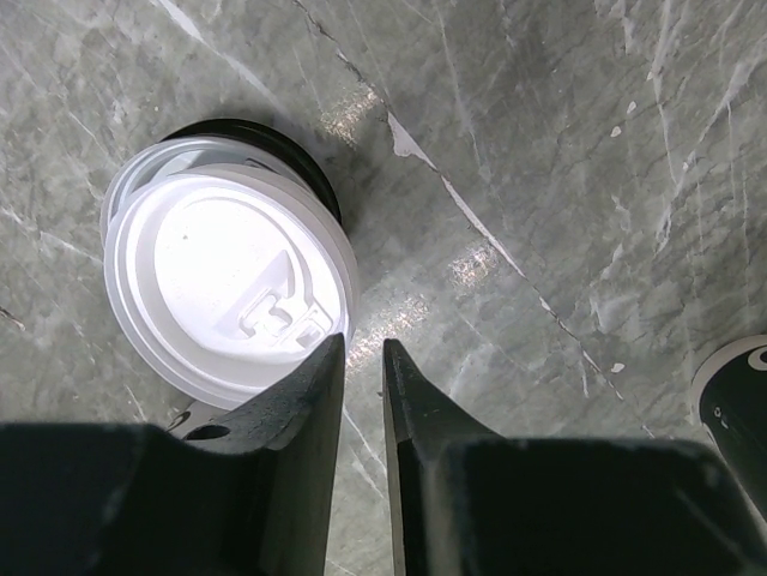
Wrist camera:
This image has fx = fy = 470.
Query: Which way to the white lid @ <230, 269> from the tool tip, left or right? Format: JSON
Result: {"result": "left"}
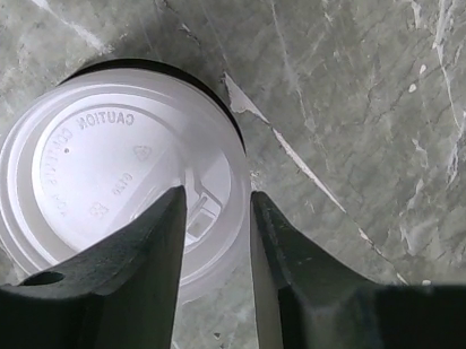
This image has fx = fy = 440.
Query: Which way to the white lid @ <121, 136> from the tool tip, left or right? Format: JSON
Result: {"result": "left"}
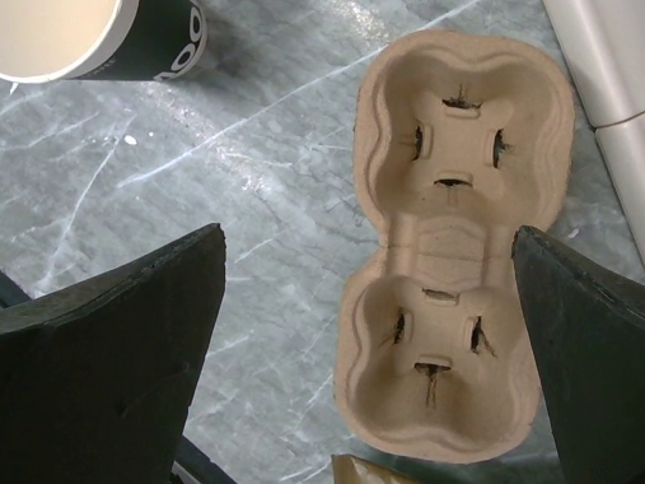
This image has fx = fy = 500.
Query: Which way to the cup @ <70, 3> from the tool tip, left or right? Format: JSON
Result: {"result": "left"}
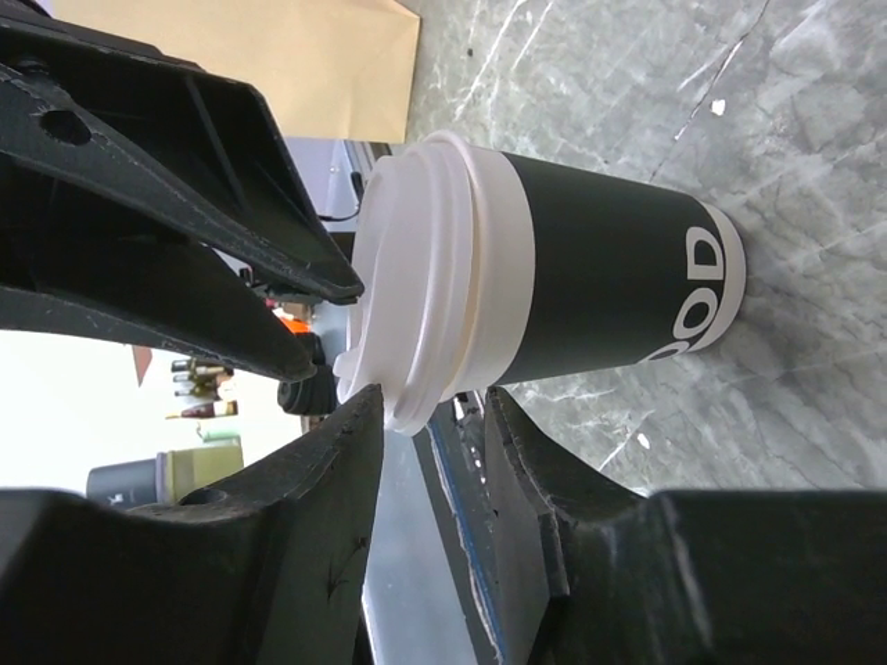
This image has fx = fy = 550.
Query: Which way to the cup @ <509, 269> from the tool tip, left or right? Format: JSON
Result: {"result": "right"}
